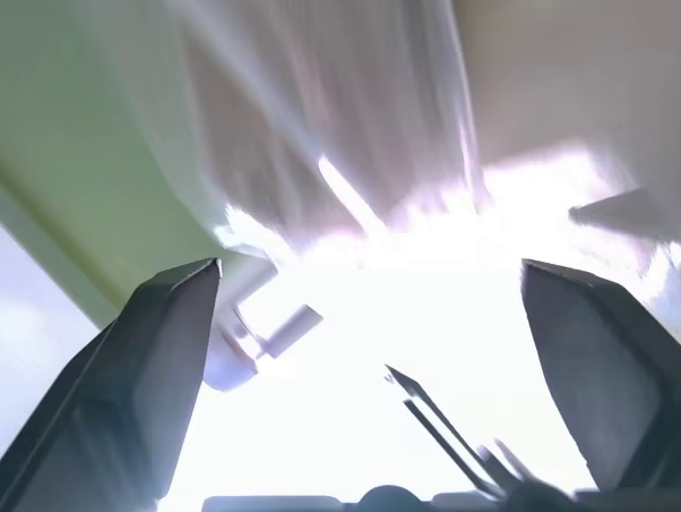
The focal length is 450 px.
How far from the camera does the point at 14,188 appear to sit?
0.797 ft

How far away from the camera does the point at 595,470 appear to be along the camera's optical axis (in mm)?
81

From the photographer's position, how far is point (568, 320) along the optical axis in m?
0.087

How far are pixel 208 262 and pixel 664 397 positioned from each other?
86 millimetres

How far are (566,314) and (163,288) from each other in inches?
3.01

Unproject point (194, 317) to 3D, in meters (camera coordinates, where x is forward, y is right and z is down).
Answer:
(0.088, -0.029, 0.012)

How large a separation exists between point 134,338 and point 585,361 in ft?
0.256

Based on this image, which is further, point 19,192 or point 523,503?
point 19,192

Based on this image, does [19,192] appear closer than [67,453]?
No

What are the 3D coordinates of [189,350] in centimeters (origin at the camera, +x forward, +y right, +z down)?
(8.7, -2.9, 1.8)

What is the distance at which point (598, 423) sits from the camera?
7.9 cm

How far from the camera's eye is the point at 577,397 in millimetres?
86

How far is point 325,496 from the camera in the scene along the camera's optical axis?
59mm

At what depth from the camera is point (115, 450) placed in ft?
0.212

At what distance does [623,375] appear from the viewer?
2.78 inches

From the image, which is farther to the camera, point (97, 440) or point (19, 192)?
point (19, 192)

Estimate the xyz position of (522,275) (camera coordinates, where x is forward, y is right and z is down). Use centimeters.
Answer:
(11.0, 4.4, 0.5)

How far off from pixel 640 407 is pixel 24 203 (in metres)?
0.289

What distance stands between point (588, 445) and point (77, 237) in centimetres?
26.3

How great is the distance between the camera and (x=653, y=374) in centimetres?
6.5
